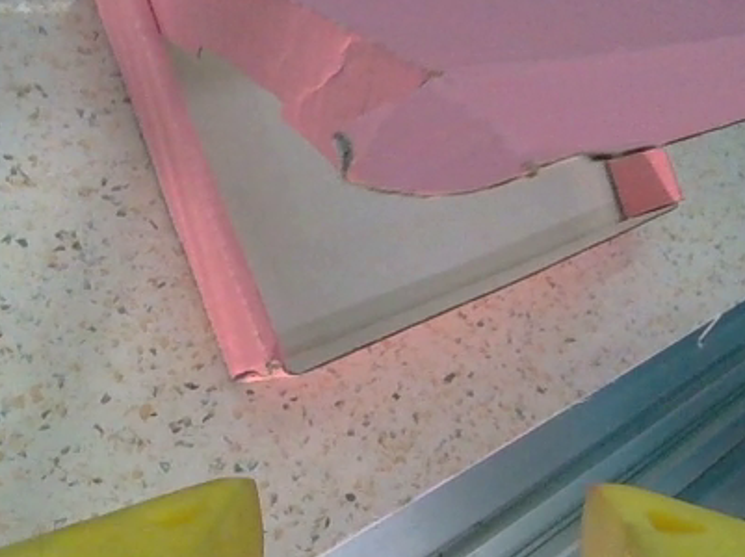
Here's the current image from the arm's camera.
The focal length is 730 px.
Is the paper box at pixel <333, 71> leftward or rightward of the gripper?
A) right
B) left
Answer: B
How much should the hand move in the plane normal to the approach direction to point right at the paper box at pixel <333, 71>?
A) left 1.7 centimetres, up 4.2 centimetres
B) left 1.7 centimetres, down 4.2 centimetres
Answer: A
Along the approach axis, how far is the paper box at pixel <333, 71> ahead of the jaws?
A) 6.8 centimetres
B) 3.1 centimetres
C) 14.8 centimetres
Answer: A
